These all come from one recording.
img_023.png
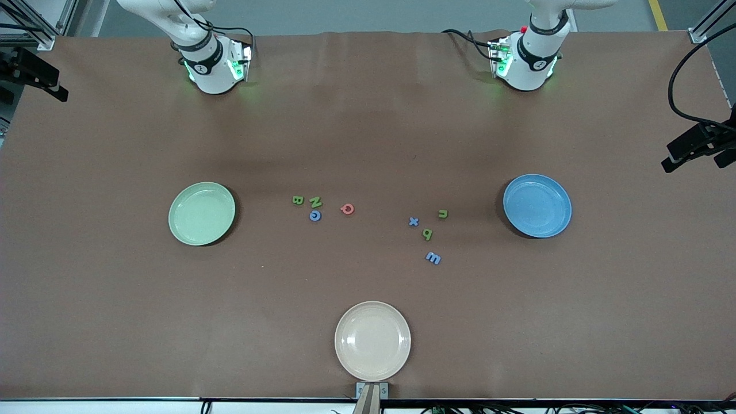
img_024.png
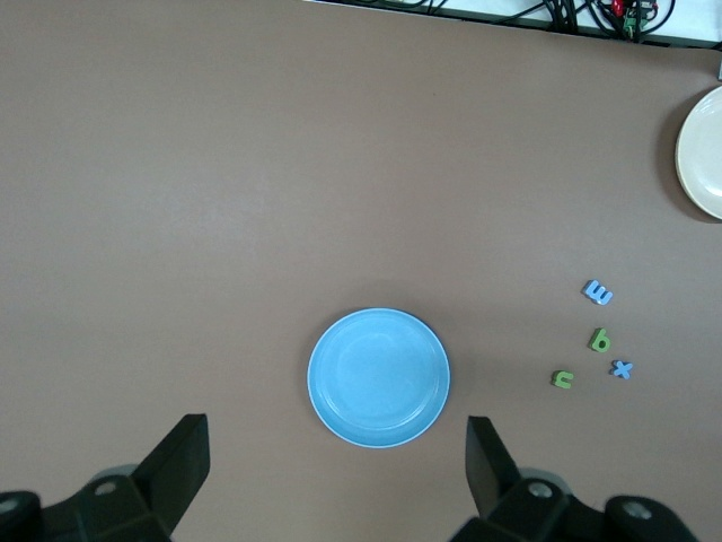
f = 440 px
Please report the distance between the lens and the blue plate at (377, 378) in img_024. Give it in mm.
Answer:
roughly 632 mm
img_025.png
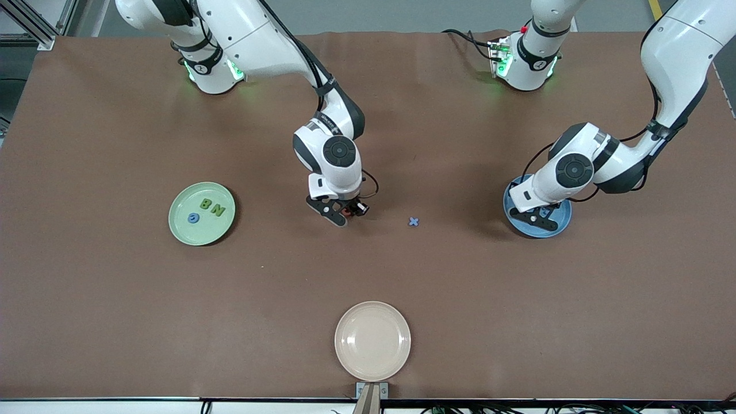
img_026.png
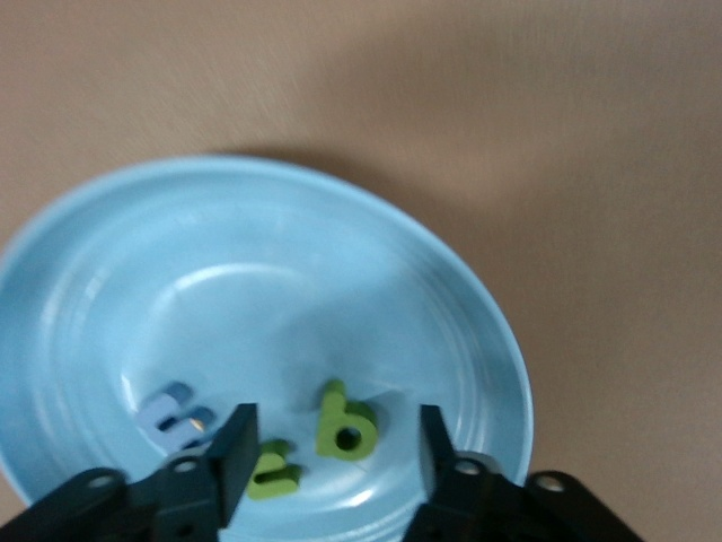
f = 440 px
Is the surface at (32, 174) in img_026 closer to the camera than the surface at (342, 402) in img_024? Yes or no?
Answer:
yes
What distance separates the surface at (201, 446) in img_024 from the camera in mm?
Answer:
roughly 146 mm
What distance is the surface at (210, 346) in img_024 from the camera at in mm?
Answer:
roughly 631 mm
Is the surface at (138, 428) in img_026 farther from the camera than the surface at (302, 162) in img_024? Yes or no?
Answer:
no
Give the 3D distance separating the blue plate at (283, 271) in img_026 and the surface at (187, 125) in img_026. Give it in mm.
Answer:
roughly 58 mm
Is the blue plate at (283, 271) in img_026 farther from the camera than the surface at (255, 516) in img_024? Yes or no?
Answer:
no
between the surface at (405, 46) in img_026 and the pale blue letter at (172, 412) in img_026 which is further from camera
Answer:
the pale blue letter at (172, 412) in img_026
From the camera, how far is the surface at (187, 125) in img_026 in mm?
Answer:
roughly 146 mm
